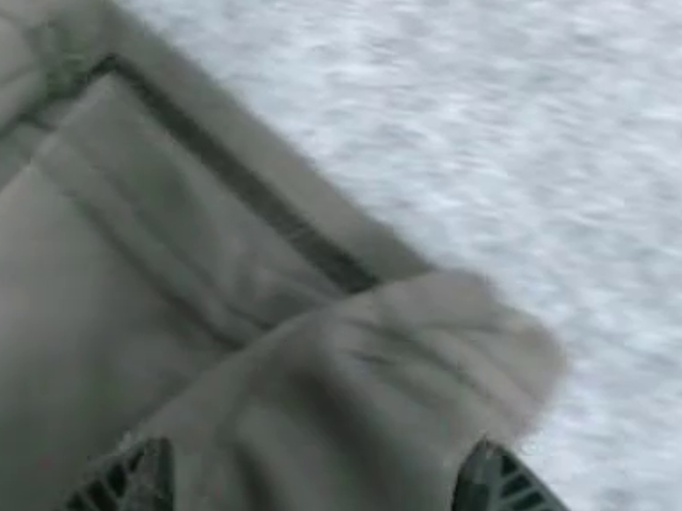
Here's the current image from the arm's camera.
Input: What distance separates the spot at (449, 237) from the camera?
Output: 19.1 cm
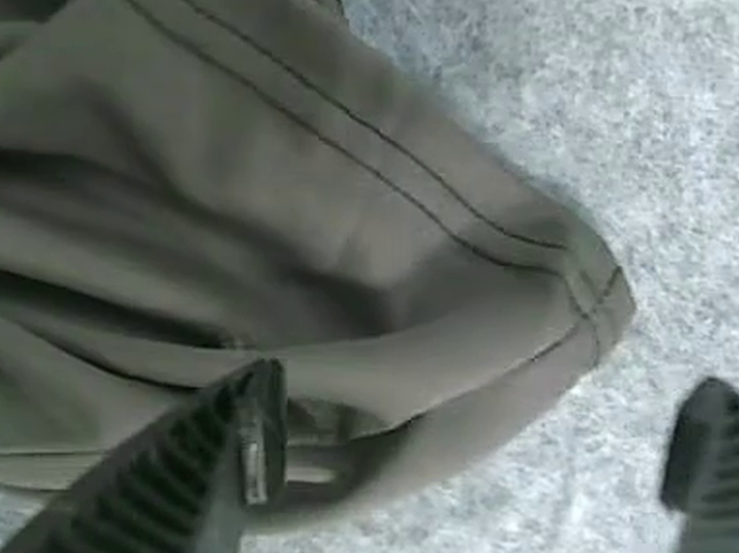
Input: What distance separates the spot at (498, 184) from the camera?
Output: 17.7 cm
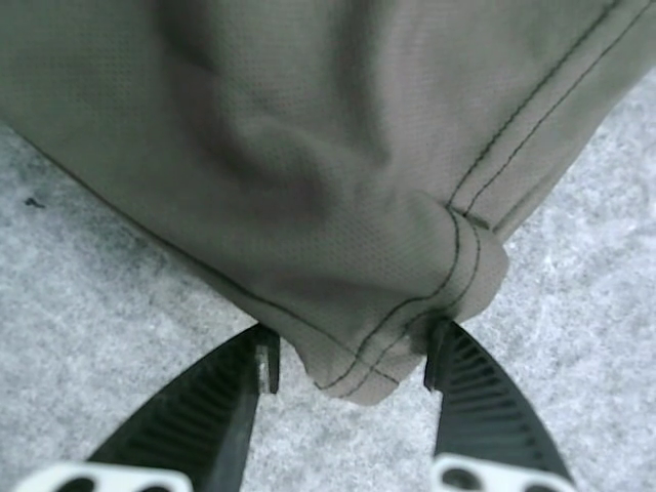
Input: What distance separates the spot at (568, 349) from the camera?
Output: 14.1 cm
